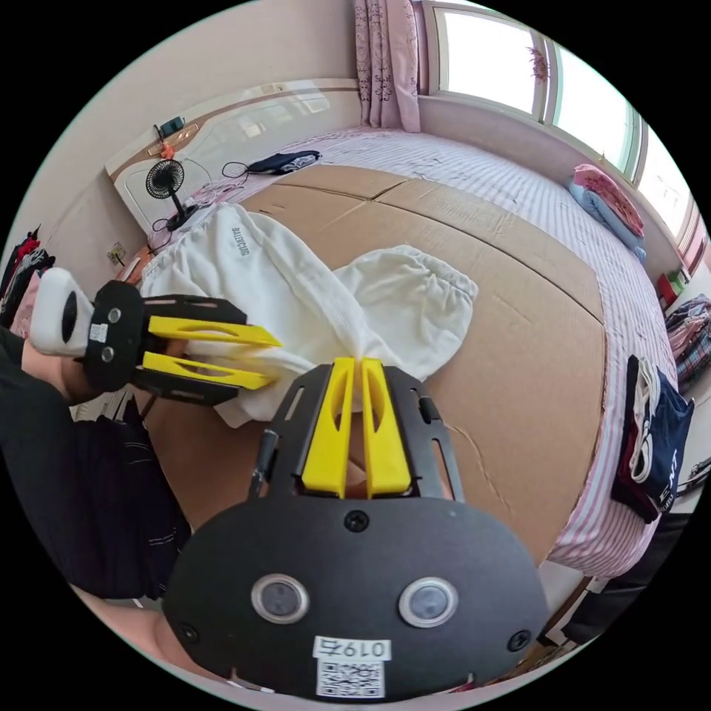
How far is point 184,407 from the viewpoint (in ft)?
0.932

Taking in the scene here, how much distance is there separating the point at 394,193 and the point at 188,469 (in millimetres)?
819

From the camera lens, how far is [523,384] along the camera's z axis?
253 millimetres

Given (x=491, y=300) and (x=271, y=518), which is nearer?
(x=271, y=518)

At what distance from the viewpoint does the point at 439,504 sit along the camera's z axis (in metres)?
0.047

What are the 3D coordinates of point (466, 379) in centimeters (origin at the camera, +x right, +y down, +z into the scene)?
(15.4, 2.8, 26.7)

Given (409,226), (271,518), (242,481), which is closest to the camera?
(271,518)

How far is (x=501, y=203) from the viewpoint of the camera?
527mm

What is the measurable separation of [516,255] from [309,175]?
811 millimetres

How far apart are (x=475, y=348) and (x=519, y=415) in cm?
12.0

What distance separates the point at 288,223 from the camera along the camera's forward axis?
0.468 meters

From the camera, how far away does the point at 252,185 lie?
2.306 feet

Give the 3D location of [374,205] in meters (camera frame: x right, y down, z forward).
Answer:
(0.049, -0.414, 0.468)

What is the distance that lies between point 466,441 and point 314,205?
668 millimetres

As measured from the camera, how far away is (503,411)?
0.794 ft

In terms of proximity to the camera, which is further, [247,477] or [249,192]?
[249,192]

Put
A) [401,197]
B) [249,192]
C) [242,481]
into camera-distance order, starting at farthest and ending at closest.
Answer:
1. [249,192]
2. [401,197]
3. [242,481]

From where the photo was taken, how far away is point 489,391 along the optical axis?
256 mm

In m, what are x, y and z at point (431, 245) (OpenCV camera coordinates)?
(0.157, -0.238, 0.380)

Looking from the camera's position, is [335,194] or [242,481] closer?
[242,481]

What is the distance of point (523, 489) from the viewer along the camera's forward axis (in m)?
0.192

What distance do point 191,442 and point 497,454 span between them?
17.99 inches

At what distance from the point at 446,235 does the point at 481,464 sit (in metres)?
0.452
